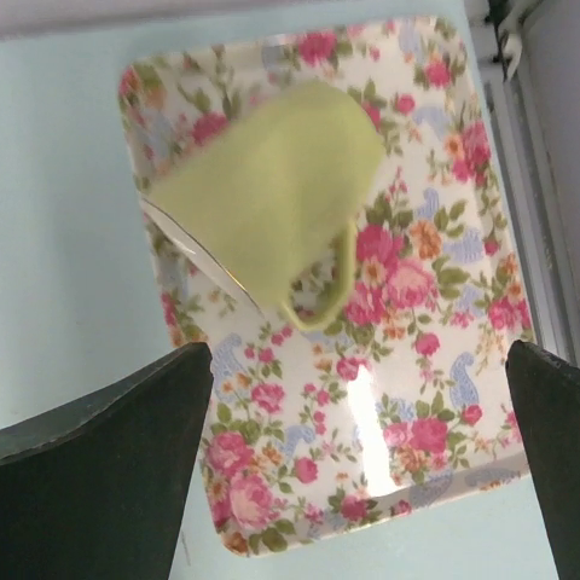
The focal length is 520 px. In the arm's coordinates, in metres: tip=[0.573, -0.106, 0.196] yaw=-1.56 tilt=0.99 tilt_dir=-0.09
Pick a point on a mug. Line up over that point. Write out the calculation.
Mug: at (261, 198)
Going straight down, the gripper lands at: (319, 346)
Gap right in the picture ≈ -0.032 m
Gap up in the picture ≈ 0.069 m
Picture right, in the arm's axes = (cos(yaw), sin(yaw)) = (cos(-1.56), sin(-1.56)) = (0.011, -1.000)
Picture up, in the arm's axes = (-sin(yaw), cos(yaw)) = (1.000, 0.011)
Move = gap right × picture right + gap up × picture up = -0.032 × (0.011, -1.000) + 0.069 × (1.000, 0.011) = (0.069, 0.033) m
Target = tip + move = (0.573, -0.106) + (0.069, 0.033) = (0.642, -0.073) m
Distance to move = √(0.069² + 0.033²) = 0.076 m
Lined up to begin with (within 0.02 m)? 0.076 ≥ 0.02, so no
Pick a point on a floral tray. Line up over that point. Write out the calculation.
Floral tray: at (361, 428)
Going straight down, the gripper lands at: (319, 346)
Gap right in the picture ≈ 0.026 m
Gap up in the picture ≈ -0.050 m
Picture right, in the arm's axes = (cos(yaw), sin(yaw)) = (cos(-1.56), sin(-1.56)) = (0.011, -1.000)
Picture up, in the arm's axes = (-sin(yaw), cos(yaw)) = (1.000, 0.011)
Move = gap right × picture right + gap up × picture up = 0.026 × (0.011, -1.000) + (-0.050) × (1.000, 0.011) = (-0.050, -0.027) m
Target = tip + move = (0.573, -0.106) + (-0.050, -0.027) = (0.523, -0.133) m
Distance to move = √((-0.050)² + (-0.027)²) = 0.057 m
Lined up to begin with (within 0.02 m)? 0.057 ≥ 0.02, so no
